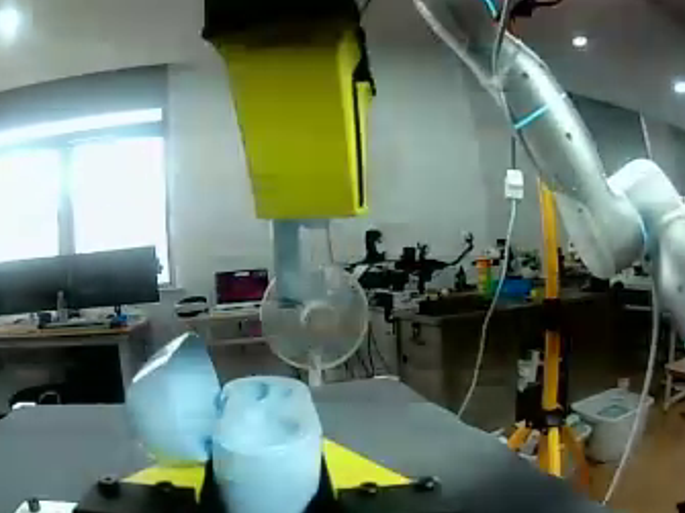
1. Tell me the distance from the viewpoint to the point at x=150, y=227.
2652 mm or so.
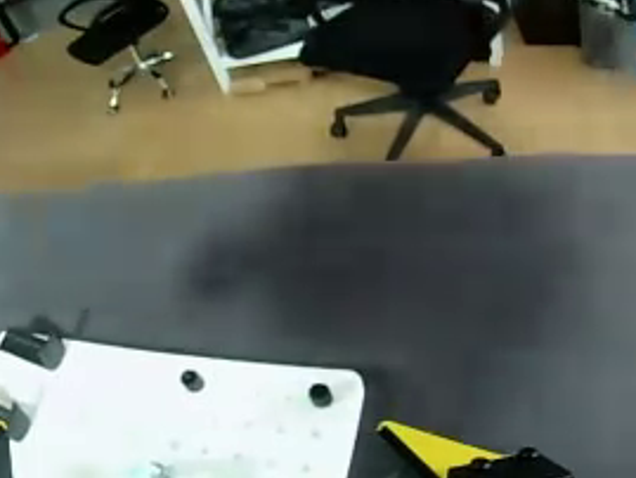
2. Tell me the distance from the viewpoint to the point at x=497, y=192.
348 mm or so.
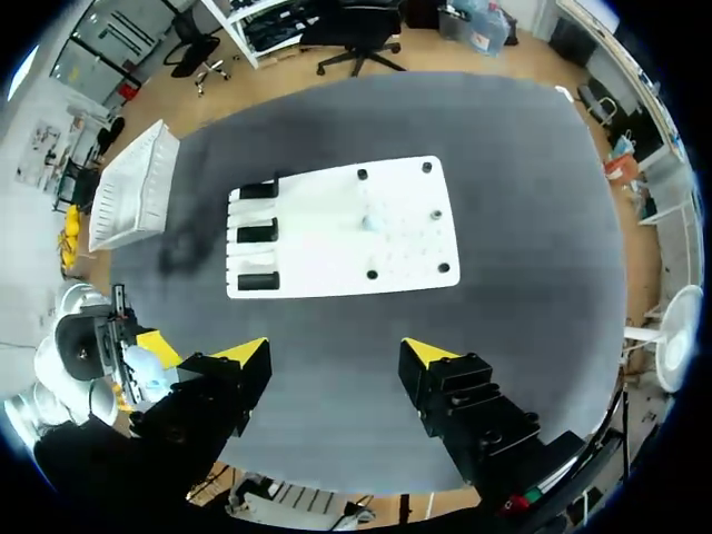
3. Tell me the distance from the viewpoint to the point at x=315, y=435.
259 mm or so.
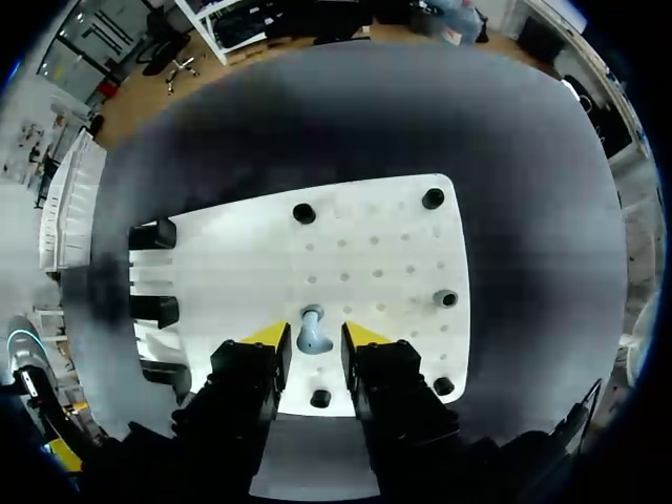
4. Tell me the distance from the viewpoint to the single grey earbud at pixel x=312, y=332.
98 mm or so.
